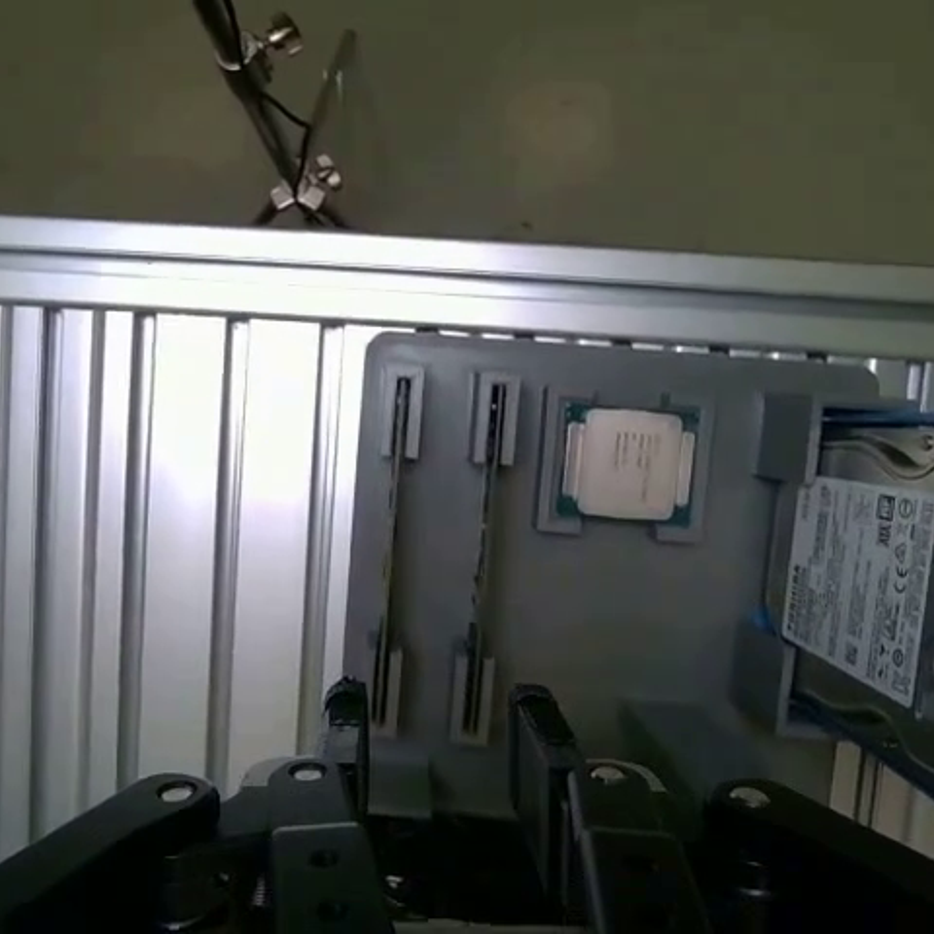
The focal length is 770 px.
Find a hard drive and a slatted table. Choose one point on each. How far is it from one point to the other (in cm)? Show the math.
Hard drive: at (862, 586), depth ≈ 24.0 cm
Slatted table: at (96, 547), depth ≈ 32.6 cm
Difference in the image plane ≈ 27.2 cm
Depth difference = 32.6 - 24.0 = 8.6 cm
Straight-line distance = √(difference in the image plane² + depth difference²) = √(27.2² + 8.6²) = 28.5 cm
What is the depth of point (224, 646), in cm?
32.8
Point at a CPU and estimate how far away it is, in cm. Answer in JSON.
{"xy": [629, 469], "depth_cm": 29.5}
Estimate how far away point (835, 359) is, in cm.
31.2
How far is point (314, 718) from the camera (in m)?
0.328
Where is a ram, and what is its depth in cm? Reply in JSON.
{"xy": [483, 555], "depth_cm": 30.7}
